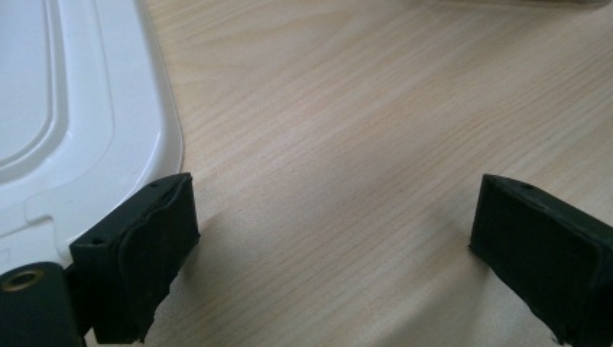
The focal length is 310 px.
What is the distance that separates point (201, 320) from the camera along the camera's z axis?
0.307 ft

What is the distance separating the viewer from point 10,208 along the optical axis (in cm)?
10.2

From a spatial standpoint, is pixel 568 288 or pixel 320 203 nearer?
pixel 568 288

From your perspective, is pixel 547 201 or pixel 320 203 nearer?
pixel 547 201

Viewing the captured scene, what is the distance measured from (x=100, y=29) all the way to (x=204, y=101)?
0.06 m

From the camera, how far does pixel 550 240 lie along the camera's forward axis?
65 mm

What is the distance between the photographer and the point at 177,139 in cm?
11.8

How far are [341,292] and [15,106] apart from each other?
14.3 cm

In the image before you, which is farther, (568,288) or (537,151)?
(537,151)

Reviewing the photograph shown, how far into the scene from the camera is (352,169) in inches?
4.51

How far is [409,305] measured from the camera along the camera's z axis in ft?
0.31

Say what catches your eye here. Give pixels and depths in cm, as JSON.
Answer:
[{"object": "tabletop", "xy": [347, 130], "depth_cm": 12.2}, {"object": "white lid", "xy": [78, 109], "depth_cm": 12.3}]

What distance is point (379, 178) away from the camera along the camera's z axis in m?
0.11

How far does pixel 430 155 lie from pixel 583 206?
53 mm

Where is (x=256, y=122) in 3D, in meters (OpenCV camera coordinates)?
(-0.020, -0.020, 0.124)

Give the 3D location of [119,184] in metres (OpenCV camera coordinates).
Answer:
(-0.063, 0.004, 0.105)

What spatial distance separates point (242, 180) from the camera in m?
0.11

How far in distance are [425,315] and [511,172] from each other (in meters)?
0.06
